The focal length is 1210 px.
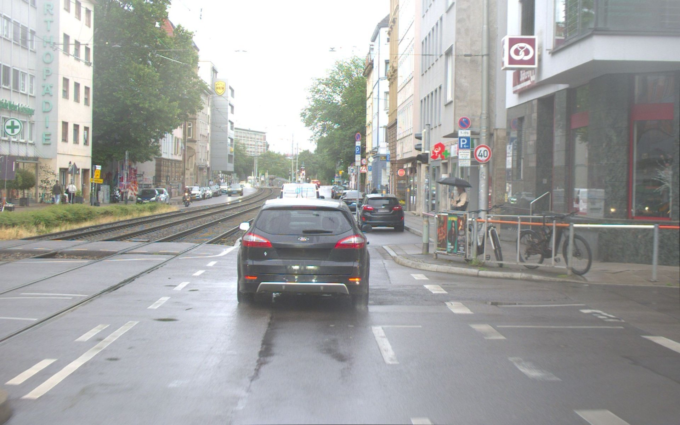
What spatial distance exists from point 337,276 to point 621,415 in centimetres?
687

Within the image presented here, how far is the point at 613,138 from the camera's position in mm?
24805

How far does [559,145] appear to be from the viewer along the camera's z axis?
31.9 metres

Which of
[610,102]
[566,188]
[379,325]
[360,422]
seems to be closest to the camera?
[360,422]

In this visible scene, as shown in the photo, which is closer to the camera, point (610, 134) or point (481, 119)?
point (610, 134)

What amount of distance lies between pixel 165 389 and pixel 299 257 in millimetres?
5547

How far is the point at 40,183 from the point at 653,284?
210 ft

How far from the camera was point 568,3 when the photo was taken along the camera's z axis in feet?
85.1

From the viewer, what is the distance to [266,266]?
1550 cm

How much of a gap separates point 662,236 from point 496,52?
56.1 feet

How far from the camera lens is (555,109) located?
105ft

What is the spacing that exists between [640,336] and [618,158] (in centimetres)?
1121

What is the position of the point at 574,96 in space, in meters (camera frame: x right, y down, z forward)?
(5.54, -2.60, 28.37)

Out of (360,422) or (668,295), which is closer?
(360,422)

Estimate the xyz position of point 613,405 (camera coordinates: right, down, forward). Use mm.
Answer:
(2078, 1472, 9124)

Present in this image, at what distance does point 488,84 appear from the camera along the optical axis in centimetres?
4019

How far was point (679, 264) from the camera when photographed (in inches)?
923

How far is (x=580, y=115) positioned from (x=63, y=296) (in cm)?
1478

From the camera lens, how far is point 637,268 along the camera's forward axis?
23117 mm

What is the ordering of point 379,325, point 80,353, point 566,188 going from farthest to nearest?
point 566,188 > point 379,325 > point 80,353

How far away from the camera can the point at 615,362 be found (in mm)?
11642

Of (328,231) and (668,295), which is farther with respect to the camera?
(668,295)

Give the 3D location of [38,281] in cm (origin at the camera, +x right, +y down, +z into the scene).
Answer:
(-497, 120, 2017)
